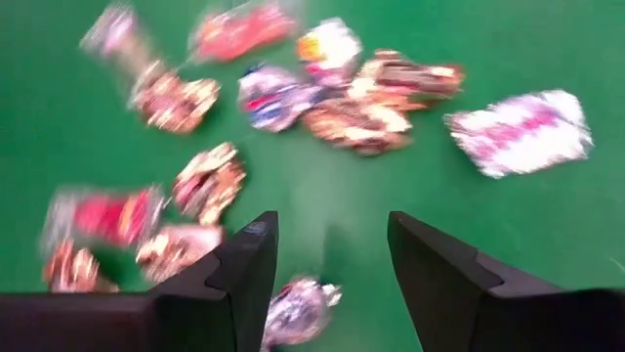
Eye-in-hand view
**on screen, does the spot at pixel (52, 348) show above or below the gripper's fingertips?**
below

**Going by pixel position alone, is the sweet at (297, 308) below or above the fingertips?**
below

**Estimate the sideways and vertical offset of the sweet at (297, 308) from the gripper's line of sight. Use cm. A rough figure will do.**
2 centimetres left; 5 centimetres down

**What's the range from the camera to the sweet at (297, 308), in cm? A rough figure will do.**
~14 centimetres

